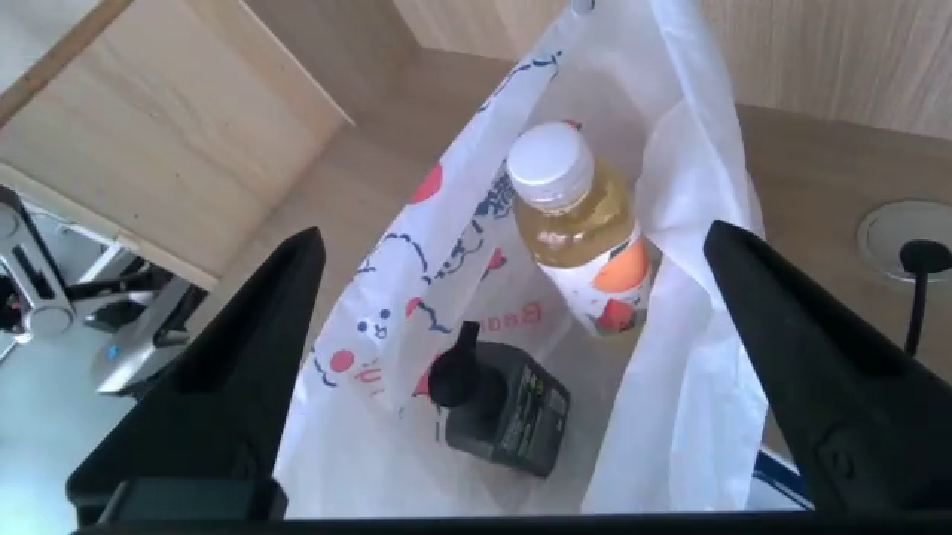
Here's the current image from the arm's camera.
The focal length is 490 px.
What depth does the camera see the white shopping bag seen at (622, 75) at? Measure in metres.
roughly 0.258 metres
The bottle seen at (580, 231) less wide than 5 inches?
yes
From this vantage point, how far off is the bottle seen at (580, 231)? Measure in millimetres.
roughly 243 millimetres
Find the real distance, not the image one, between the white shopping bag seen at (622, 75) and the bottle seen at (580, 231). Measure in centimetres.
roughly 9.0 centimetres
